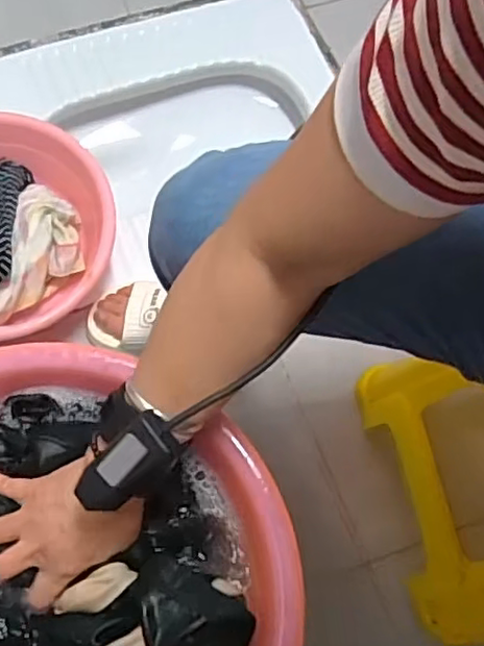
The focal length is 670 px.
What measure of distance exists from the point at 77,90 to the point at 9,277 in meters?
0.344

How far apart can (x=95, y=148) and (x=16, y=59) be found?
173 mm

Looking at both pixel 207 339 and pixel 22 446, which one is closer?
pixel 207 339

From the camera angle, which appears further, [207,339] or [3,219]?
[3,219]

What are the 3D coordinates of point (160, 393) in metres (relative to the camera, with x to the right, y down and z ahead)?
(-0.053, 0.044, 0.412)

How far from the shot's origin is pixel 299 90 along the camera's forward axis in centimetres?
107.0

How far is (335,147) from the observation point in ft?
1.025

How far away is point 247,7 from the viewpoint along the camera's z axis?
1057 mm

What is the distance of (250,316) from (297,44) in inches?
30.98

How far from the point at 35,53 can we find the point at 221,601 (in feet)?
2.757

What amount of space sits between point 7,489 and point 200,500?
0.147m

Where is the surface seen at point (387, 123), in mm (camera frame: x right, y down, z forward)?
(55, -78, 281)

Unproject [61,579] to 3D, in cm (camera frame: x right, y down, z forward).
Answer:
(-12.9, 18.2, 45.3)

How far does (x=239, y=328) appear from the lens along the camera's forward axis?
387mm

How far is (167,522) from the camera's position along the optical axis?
1.633 ft

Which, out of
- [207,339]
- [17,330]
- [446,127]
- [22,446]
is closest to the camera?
[446,127]

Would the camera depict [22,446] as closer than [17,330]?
Yes

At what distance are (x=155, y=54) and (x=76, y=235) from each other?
357 millimetres

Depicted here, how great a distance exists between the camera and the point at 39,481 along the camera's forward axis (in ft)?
1.571

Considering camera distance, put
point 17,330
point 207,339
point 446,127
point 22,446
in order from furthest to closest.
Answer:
point 17,330
point 22,446
point 207,339
point 446,127

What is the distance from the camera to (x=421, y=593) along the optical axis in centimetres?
73.1

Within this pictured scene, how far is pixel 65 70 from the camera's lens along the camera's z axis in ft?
3.209

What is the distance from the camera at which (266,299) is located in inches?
14.90
